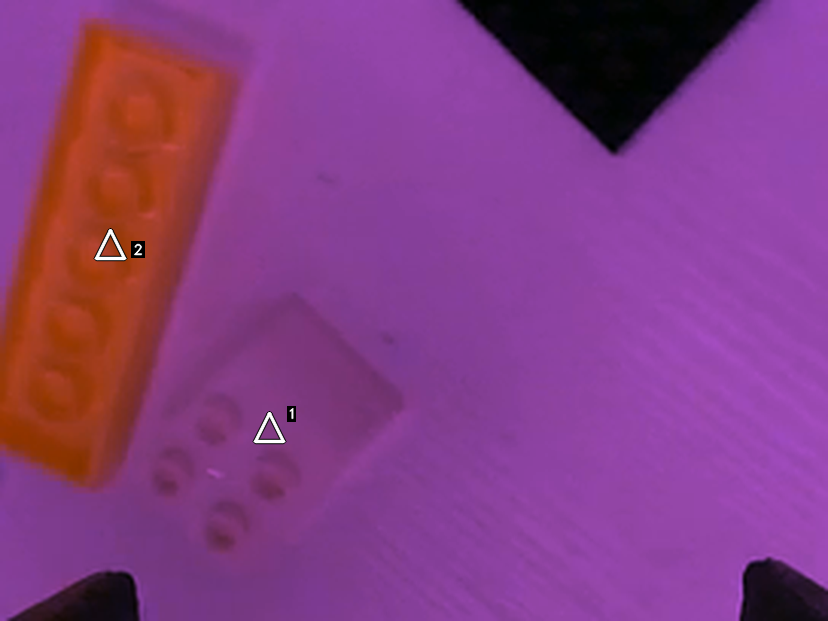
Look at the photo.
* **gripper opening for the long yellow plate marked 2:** 3 cm
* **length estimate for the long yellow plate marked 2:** 10 cm
